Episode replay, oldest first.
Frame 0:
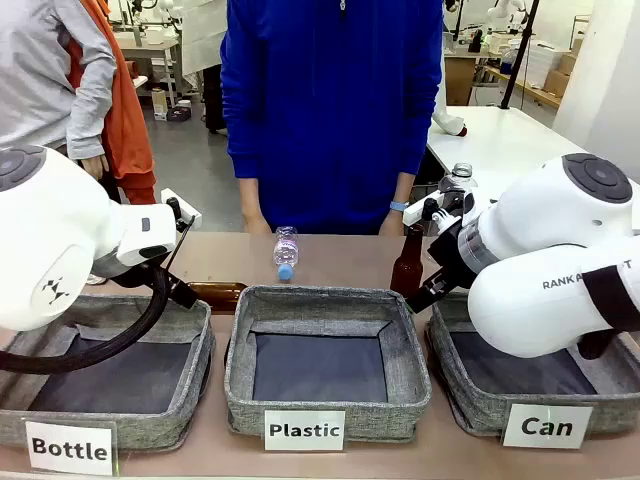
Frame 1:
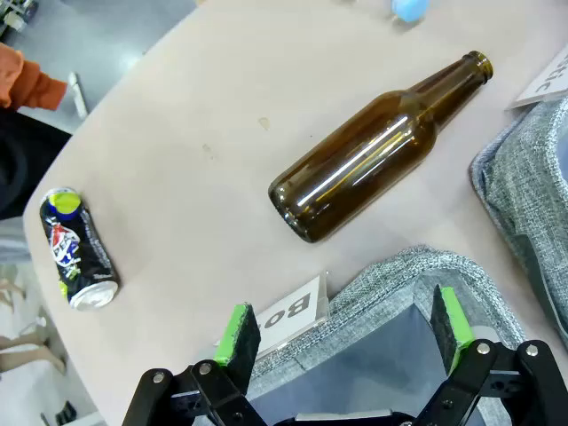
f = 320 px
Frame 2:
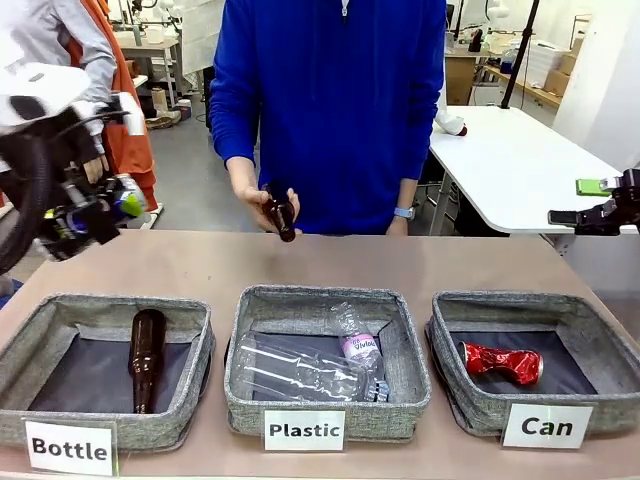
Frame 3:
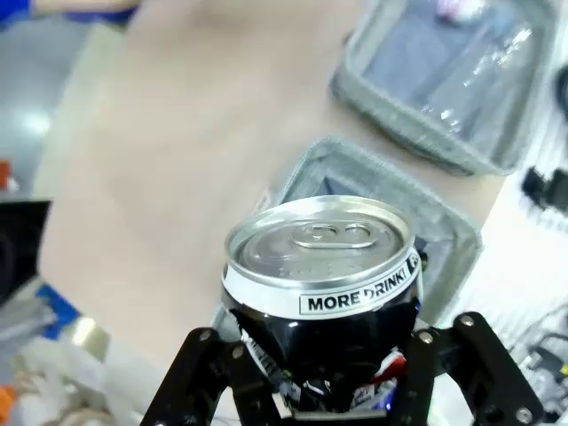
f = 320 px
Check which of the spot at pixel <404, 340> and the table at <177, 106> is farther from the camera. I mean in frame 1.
From the camera's viewpoint, the farther of the spot at pixel <404, 340> and the table at <177, 106> is the table at <177, 106>.
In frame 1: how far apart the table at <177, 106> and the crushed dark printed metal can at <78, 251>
The actual distance between the table at <177, 106> and the crushed dark printed metal can at <78, 251> is close to 17.8 centimetres.
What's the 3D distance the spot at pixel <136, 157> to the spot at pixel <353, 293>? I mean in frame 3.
The 3D distance between the spot at pixel <136, 157> and the spot at pixel <353, 293> comes to 41.2 centimetres.
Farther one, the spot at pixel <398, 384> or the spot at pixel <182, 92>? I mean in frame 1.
Looking at the spot at pixel <398, 384> and the spot at pixel <182, 92>, the one further back is the spot at pixel <182, 92>.
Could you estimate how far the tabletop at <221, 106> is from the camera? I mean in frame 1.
The tabletop at <221, 106> has a depth from the camera of 28.6 centimetres.
